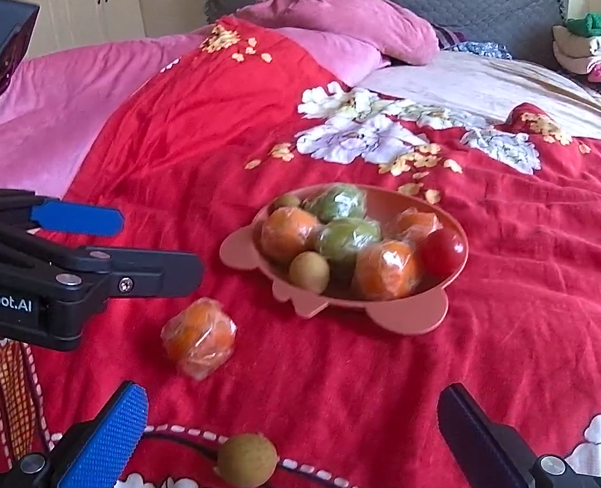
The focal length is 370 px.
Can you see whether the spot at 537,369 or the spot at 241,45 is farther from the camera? the spot at 241,45
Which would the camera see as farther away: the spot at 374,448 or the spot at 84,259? the spot at 374,448
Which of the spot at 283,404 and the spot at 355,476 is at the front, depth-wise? the spot at 355,476
